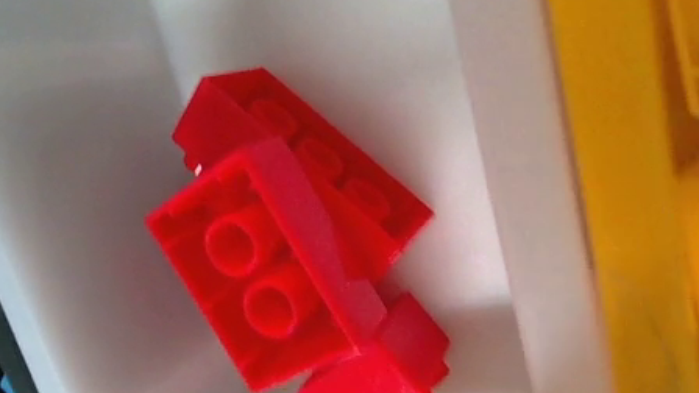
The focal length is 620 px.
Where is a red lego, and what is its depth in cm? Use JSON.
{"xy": [244, 237], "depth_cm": 13.6}
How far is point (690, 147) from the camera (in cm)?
11.3
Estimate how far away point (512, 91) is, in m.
0.08
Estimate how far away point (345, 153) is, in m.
0.16
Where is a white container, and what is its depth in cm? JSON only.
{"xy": [56, 30], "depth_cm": 14.9}
